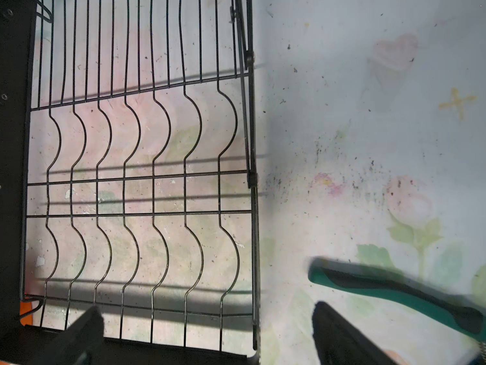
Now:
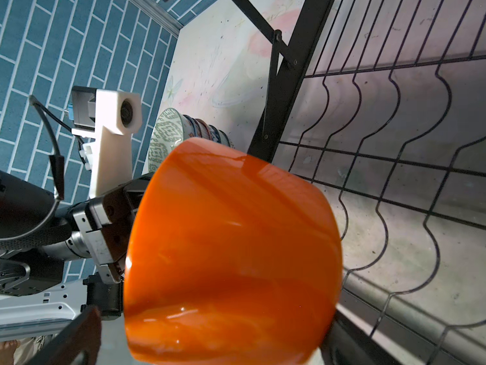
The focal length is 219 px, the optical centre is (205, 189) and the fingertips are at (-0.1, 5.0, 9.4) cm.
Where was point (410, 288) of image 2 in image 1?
[168, 274]
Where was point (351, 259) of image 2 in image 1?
[128, 272]
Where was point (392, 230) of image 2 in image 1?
[146, 234]
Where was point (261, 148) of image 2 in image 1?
out of view
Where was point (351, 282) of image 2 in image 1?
[134, 292]
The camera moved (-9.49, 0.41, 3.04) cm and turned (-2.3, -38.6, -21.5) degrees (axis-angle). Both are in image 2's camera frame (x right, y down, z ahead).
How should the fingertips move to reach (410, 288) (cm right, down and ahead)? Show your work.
Match in image 1: (168, 274)
Lens distortion: small
Without the rotation = (168, 274) rotated by (2.3, 38.6, 21.5) degrees = (290, 278)
Parallax in x = 290 - 410 = -120 px
Pixels from centre = 290 - 205 = 85 px
Depth = (focal length × move right - pixels from centre × move ahead) / parallax = (219 × (-9.49) - 85 × 3.04) / (-120) = (-2078.31 - 258.4) / (-120) = -2336.71 / (-120) = 19.5 cm
Right of the camera ≈ 18.4 cm
Down from the camera ≈ 8.2 cm
From the fingertips = (right, down, depth) - fingertips = (18.4, 8.2, 19.5) - (-0.1, 5.0, 9.4) = (18.5, 3.2, 10.1) cm
Would closing now pinch that exact spot? no
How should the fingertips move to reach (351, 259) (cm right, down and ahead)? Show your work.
Match in image 1: (128, 272)
Lens distortion: small
Without the rotation = (128, 272) rotated by (2.3, 38.6, 21.5) degrees = (255, 254)
Parallax in x = 255 - 351 = -96 px
Pixels from centre = 255 - 205 = 50 px
Depth = (focal length × move right - pixels from centre × move ahead) / parallax = (219 × (-9.49) - 50 × 3.04) / (-96) = (-2078.31 - 152) / (-96) = -2230.31 / (-96) = 23.2 cm
Right of the camera ≈ 15.4 cm
Down from the camera ≈ 6.8 cm
From the fingertips = (right, down, depth) - fingertips = (15.4, 6.8, 23.2) - (-0.1, 5.0, 9.4) = (15.5, 1.8, 13.8) cm
Would closing now pinch that exact spot? no
